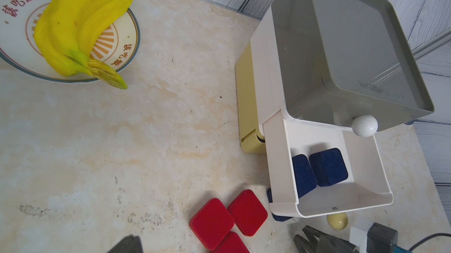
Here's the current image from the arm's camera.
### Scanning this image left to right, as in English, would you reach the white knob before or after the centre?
After.

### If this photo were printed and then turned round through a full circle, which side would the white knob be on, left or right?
Right.

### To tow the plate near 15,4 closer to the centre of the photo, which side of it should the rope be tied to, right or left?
Right.

